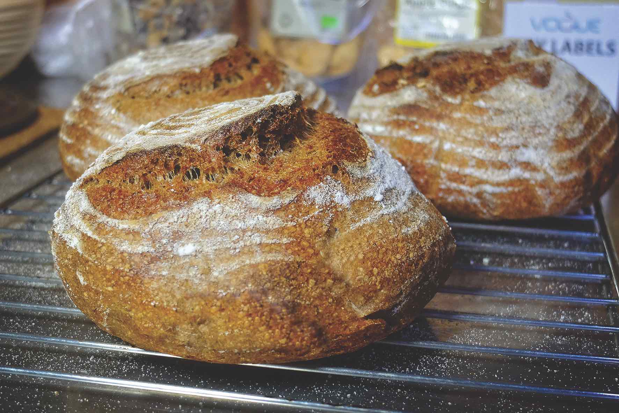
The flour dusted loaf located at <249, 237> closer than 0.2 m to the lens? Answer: nope
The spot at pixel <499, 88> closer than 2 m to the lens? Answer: yep
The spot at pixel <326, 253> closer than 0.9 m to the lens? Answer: yep
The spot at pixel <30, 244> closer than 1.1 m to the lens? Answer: yep
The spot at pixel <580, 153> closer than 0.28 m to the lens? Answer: nope
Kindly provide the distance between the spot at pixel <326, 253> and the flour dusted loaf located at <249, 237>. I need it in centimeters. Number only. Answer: 4.5
